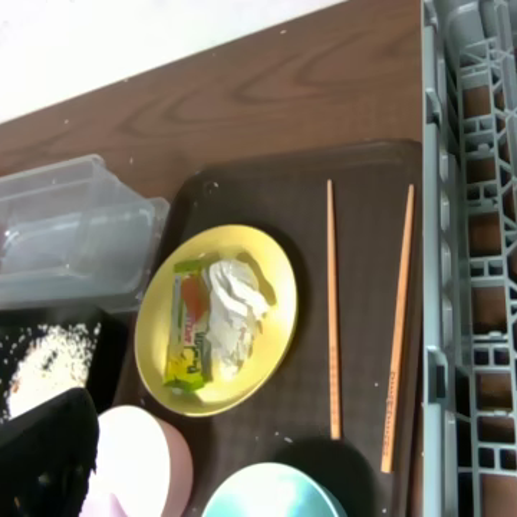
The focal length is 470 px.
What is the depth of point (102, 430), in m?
0.41
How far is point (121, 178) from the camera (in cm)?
62.1
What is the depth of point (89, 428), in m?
0.09
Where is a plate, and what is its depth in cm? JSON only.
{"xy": [233, 241], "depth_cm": 47.8}
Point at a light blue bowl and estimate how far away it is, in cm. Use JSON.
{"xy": [269, 490], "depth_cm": 34.9}
